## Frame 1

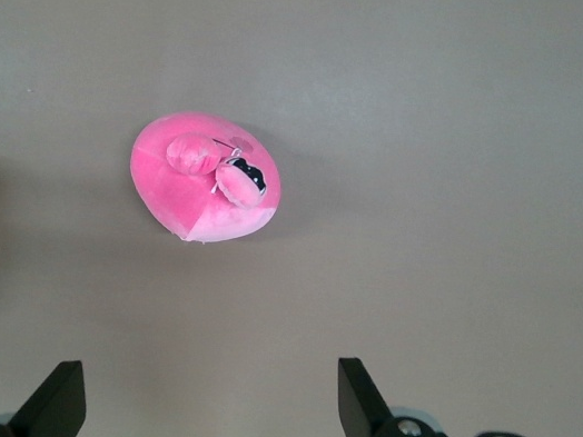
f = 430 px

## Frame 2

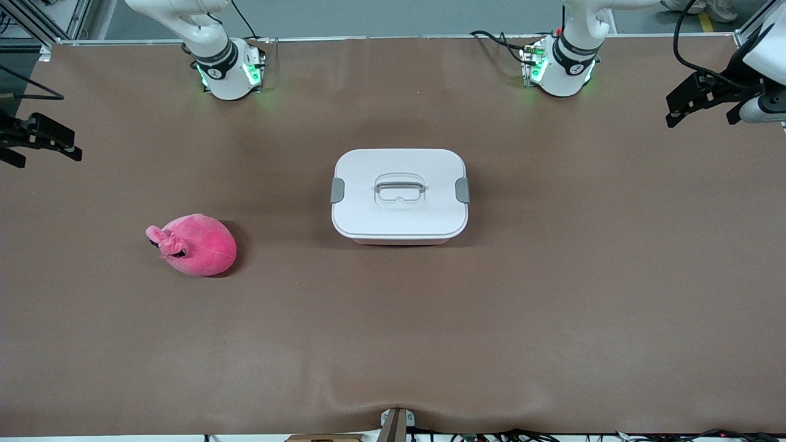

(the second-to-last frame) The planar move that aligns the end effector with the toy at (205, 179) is 2 cm to the left and 6 cm up.
